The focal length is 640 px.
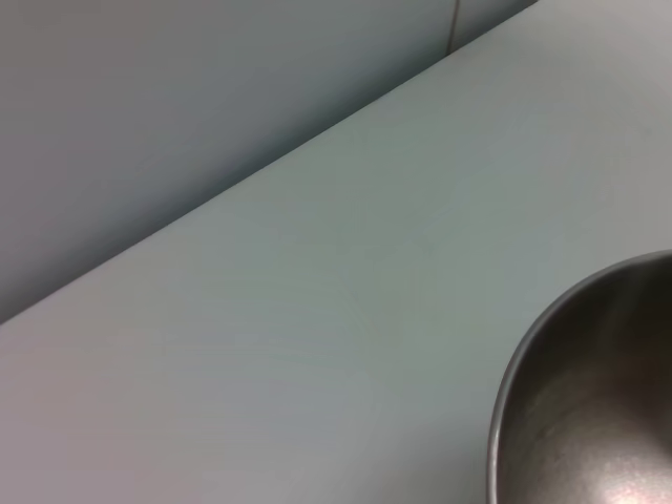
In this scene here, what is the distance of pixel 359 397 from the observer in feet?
0.98

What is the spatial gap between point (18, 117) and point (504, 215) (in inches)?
10.15

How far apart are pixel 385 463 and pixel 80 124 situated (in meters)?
0.21

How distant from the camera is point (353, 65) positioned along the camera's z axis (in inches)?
16.72

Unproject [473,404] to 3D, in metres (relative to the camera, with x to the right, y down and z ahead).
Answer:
(0.067, 0.070, 0.298)

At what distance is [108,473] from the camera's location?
27.5 centimetres

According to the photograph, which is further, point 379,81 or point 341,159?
point 379,81

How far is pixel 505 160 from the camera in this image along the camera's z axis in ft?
1.33

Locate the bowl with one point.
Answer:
(597, 410)

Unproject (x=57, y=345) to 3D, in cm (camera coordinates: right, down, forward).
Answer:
(-13.2, 4.5, 31.5)

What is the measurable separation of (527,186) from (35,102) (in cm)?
27.3

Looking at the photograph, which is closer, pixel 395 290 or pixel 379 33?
pixel 395 290

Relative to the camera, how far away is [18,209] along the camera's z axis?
302mm

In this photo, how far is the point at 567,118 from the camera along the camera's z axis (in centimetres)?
43.4

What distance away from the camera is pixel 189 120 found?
0.35 meters

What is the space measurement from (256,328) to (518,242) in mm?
155

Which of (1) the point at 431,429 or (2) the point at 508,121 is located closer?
(1) the point at 431,429

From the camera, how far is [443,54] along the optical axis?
1.665 feet
